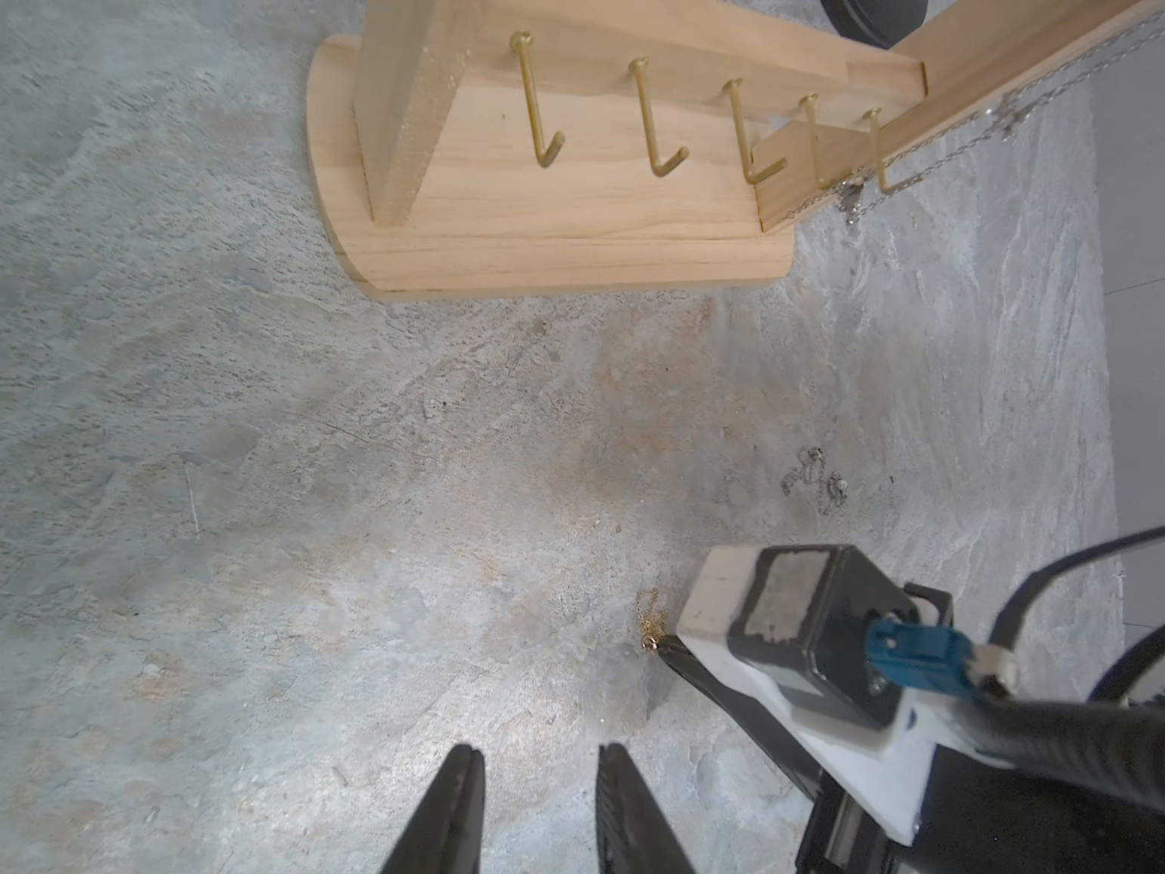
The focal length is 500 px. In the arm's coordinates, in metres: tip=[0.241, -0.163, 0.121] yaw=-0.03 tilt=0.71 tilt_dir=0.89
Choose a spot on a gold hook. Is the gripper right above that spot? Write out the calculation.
Gold hook: at (524, 35)
Spot straight below the gripper: (408, 637)
Offset right in the image ≈ 0.007 m
Offset up in the image ≈ 0.159 m
Image right, in the arm's axes = (cos(yaw), sin(yaw)) = (cos(-0.03), sin(-0.03)) = (1.000, -0.030)
Image up, in the arm's axes = (-sin(yaw), cos(yaw)) = (0.030, 1.000)
Move = offset right × image right + offset up × image up = 0.007 × (1.000, -0.030) + 0.159 × (0.030, 1.000) = (0.012, 0.159) m
Target = tip + move = (0.241, -0.163) + (0.012, 0.159) = (0.253, -0.004) m
Distance to move = √(0.012² + 0.159²) = 0.159 m
Lined up (within 0.02 m)? 0.159 ≥ 0.02, so no
